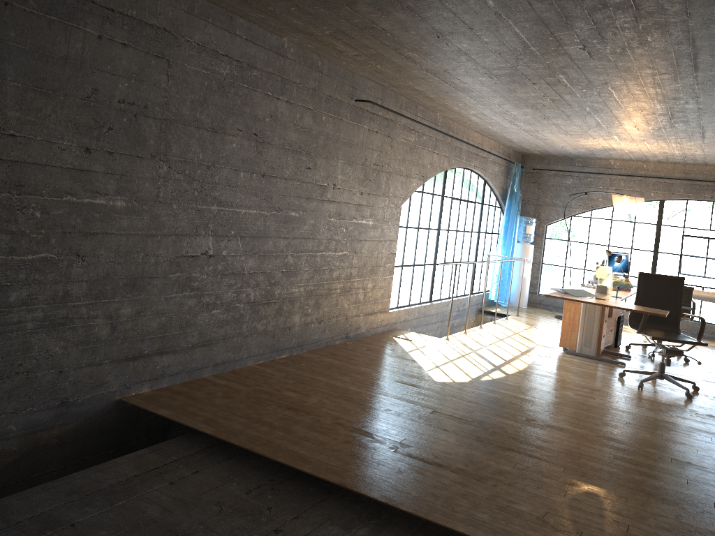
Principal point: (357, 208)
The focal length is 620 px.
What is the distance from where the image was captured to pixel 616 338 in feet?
24.0

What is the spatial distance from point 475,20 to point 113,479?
3151mm

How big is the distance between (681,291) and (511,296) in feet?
14.2

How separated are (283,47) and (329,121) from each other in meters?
0.87

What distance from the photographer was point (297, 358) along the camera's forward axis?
16.8 feet

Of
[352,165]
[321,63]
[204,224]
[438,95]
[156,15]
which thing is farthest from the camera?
[438,95]

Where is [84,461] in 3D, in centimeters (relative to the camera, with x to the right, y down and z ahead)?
(-157, 145, 353)

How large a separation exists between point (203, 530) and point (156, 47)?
103 inches

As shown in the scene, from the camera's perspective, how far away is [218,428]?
341cm

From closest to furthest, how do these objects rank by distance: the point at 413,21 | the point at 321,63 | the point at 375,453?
1. the point at 375,453
2. the point at 413,21
3. the point at 321,63

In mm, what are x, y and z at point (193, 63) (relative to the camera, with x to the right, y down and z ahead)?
(-1048, -924, 3927)

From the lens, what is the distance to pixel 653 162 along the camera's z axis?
9.43 meters

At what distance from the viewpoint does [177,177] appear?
12.8 ft

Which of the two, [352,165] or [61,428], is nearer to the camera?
[61,428]

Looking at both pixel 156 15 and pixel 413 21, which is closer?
pixel 156 15

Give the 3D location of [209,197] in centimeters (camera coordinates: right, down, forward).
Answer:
(-100, -7, 418)

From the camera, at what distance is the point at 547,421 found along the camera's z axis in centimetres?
421

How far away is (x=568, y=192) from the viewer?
10036mm

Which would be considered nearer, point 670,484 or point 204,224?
point 670,484

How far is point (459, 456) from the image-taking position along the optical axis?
134 inches

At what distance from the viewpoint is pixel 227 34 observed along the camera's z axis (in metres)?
4.17

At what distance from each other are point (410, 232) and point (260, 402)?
2877 centimetres

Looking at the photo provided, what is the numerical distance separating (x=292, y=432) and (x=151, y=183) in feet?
5.54
